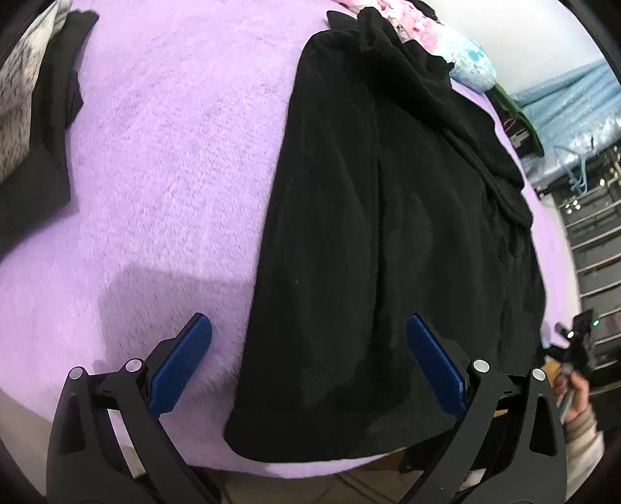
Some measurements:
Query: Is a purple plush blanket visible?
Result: yes
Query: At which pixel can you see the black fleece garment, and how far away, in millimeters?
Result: (369, 233), 139 mm
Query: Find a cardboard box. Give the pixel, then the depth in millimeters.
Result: cardboard box not found
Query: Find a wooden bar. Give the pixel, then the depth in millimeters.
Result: no wooden bar in view
